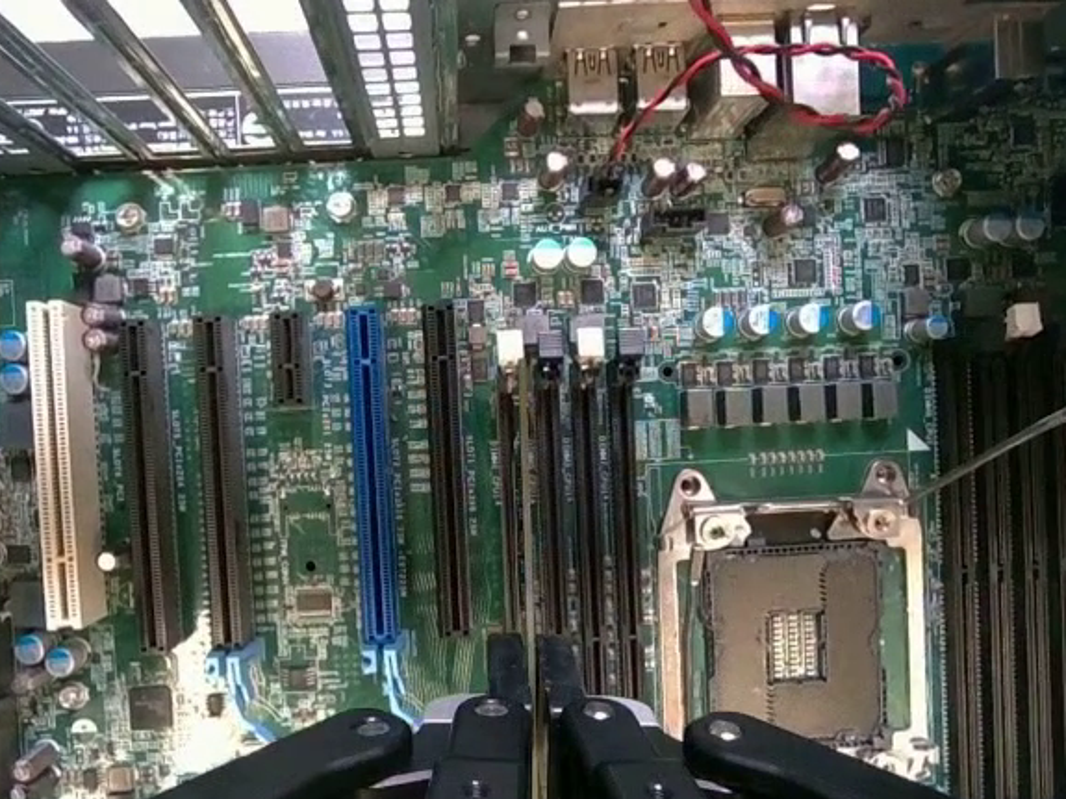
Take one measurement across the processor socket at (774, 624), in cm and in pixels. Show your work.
Real size ≈ 7.8 cm
Endpoints: (659, 630), (924, 618)
Apparent size = sqrt((924 - 659)^2 + (630 - 618)^2) = 265 px
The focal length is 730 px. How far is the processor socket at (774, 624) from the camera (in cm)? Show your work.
Distance from the camera = focal length * real size / apparent size = 730 * 7.8 / 265 = 21.5 cm
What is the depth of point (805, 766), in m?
0.093
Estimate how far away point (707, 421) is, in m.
0.202
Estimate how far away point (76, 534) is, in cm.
19.1
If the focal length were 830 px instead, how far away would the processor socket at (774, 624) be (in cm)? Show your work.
Distance from the camera = focal length * real size / apparent size = 830 * 7.8 / 265 = 24.4 cm
